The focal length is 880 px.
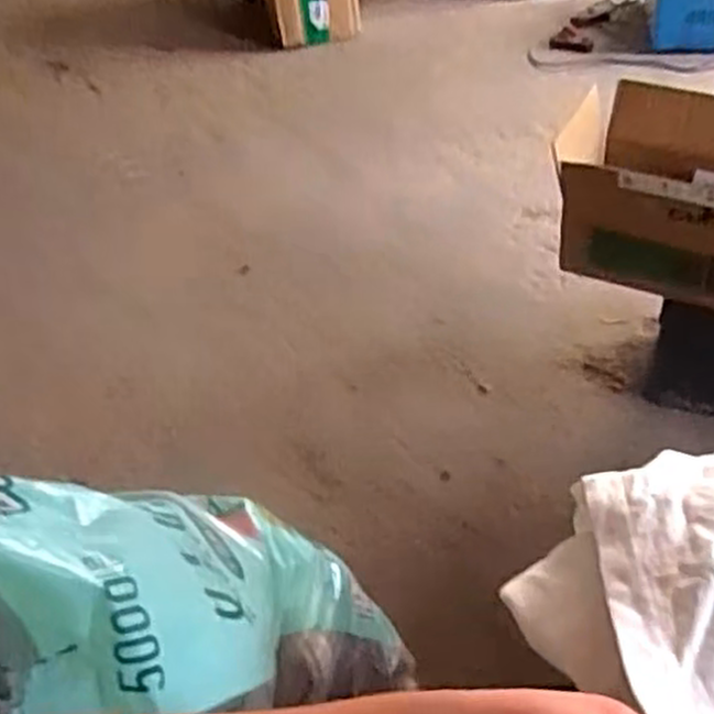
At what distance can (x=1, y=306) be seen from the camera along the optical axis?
156.0 cm

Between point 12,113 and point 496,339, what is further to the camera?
point 12,113

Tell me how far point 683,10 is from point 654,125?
31.07 inches

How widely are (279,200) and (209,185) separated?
0.485 ft

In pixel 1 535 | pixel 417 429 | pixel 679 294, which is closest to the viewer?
pixel 1 535

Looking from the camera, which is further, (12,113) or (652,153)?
(12,113)

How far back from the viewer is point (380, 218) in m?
1.615

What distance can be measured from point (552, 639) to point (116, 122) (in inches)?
63.30

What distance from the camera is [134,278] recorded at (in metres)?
1.537

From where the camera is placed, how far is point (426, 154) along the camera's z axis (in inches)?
67.27

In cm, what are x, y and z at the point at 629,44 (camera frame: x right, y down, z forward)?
(53.8, -60.0, 179.9)

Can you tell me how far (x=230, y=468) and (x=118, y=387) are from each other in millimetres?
270

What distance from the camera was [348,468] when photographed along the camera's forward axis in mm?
1203

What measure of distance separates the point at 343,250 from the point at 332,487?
0.517m

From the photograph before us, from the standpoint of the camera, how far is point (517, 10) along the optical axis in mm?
1976

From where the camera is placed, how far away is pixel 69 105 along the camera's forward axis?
1.994 meters

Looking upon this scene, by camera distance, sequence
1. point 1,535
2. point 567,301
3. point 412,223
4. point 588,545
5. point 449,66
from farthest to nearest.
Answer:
point 449,66
point 412,223
point 567,301
point 588,545
point 1,535

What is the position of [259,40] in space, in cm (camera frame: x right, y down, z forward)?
(-19.6, -65.6, 205.6)

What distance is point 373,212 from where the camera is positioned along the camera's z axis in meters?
1.628

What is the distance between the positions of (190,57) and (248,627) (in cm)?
158.7

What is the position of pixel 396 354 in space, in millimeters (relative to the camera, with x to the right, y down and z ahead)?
(62, 0, 1347)

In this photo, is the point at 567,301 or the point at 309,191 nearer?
the point at 567,301

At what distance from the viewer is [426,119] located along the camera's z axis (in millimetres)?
1784
